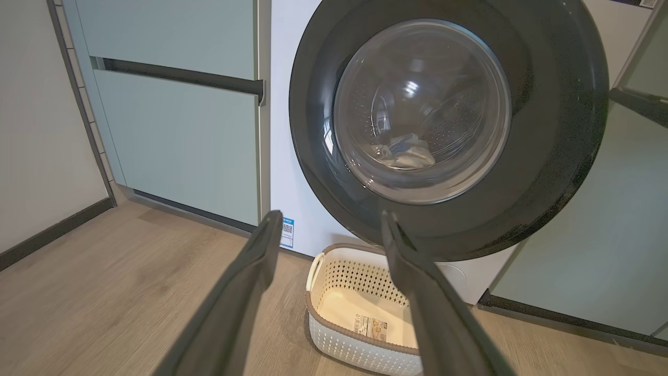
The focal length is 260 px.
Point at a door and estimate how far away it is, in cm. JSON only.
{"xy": [553, 131], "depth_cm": 29.6}
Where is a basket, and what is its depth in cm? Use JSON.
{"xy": [359, 313], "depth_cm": 64.5}
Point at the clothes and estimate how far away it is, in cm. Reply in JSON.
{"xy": [404, 152], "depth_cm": 53.0}
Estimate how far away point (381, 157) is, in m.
0.546
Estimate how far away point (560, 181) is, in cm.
30.2
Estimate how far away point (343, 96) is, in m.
0.507
